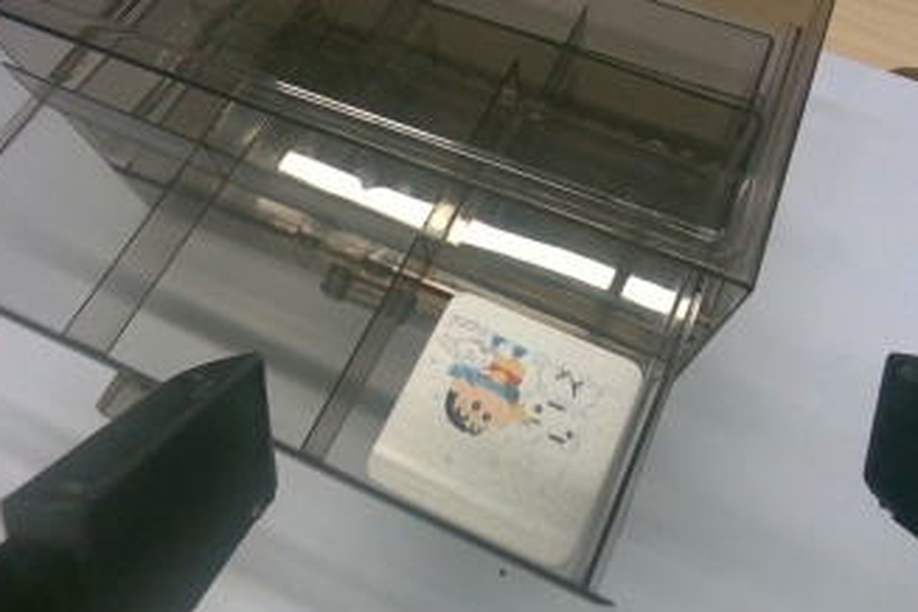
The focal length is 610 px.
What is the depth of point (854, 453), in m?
0.23
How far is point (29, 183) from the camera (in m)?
0.28
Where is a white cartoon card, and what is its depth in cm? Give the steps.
Pixel: (501, 439)
Endpoints: (407, 382), (607, 472)
Span in the image = √((607 − 407)² + (472 − 382)²) = 219 px
Physical span ≈ 5.7 cm
Distance from the camera = focal length × physical span / span in the image = 610 × 5.7 / 219 = 15.9 cm
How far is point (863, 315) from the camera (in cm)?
25.1
